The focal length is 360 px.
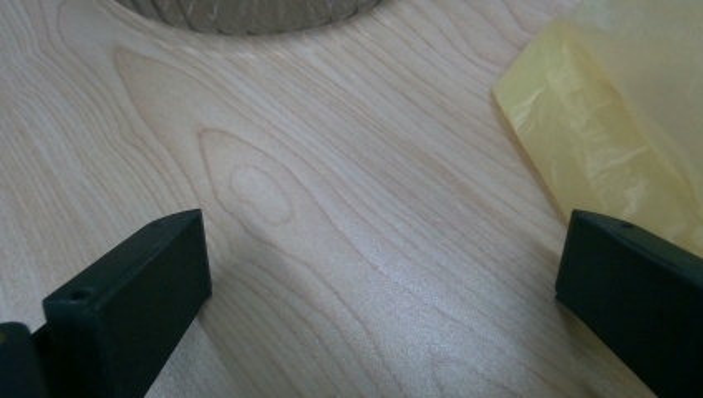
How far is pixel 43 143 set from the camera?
0.119 metres

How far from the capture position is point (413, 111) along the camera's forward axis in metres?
0.126

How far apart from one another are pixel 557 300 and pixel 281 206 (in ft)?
0.273

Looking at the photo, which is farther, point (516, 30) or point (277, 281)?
point (516, 30)

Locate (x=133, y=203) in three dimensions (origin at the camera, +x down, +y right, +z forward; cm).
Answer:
(0.1, -6.7, 11.0)

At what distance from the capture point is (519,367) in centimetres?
9.1

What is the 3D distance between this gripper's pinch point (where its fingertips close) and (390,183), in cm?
1.4

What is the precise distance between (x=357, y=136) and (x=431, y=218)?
0.037 metres

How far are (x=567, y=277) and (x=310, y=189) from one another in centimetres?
7.4

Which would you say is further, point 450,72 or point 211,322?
point 450,72

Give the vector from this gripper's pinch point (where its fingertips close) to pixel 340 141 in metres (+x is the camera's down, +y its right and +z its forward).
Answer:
(-0.028, -0.012, 0.008)

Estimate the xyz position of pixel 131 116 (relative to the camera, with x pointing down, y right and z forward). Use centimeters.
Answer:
(-2.9, -7.6, 12.5)

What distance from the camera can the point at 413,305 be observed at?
9.8cm

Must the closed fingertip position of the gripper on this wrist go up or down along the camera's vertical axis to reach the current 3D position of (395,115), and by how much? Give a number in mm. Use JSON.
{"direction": "up", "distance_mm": 38}

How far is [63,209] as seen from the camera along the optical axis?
0.109 meters

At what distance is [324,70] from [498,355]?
10.9 centimetres

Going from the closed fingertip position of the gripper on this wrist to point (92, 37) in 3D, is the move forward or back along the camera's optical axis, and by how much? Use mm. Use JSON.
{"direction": "forward", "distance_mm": 29}

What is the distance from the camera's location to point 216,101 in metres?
0.128

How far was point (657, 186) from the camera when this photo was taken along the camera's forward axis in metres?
0.092

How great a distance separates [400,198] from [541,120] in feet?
0.184

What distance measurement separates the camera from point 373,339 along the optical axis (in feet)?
0.308

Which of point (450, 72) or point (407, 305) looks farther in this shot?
point (450, 72)

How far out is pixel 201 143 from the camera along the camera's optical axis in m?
0.120

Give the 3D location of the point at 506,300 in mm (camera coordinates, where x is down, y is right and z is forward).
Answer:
(28, 43, 98)

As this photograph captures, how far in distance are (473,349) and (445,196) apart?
0.145 feet
